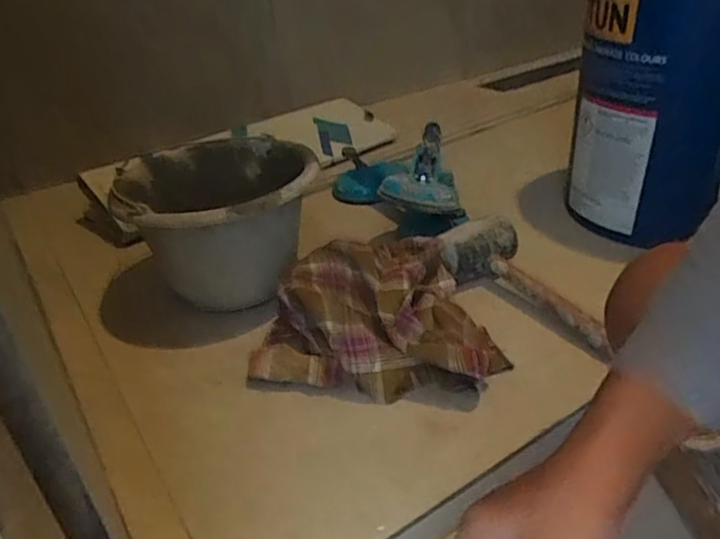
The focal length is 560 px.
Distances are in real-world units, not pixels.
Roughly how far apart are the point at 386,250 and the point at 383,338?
168 millimetres

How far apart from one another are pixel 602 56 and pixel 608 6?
57 millimetres

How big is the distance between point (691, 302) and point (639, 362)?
0.05 metres

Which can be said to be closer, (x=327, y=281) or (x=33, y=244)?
(x=327, y=281)

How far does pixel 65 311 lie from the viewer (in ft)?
2.30

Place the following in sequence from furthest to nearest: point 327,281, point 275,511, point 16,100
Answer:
point 16,100 → point 327,281 → point 275,511

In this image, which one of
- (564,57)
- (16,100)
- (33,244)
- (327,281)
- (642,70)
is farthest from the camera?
(564,57)

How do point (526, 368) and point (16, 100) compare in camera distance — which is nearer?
point (526, 368)

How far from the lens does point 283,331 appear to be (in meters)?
0.63

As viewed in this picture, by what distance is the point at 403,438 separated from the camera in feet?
1.74

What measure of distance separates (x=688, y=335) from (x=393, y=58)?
3.746ft

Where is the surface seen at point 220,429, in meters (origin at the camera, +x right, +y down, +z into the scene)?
(-0.137, 0.156, 0.540)

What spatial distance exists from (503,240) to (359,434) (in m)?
0.32

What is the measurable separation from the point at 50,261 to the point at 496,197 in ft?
2.63

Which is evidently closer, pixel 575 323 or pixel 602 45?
pixel 575 323

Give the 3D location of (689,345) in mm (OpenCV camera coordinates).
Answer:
(184, 43, 328)

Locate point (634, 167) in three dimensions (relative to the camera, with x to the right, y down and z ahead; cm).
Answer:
(34.6, -12.9, 73.9)

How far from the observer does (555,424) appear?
53.7 centimetres

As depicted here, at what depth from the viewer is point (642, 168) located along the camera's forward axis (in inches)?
28.90

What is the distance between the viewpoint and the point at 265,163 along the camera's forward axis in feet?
2.53

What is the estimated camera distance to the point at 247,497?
1.572 feet

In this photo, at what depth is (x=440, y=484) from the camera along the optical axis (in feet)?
1.59

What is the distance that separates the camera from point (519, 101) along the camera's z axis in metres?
1.34
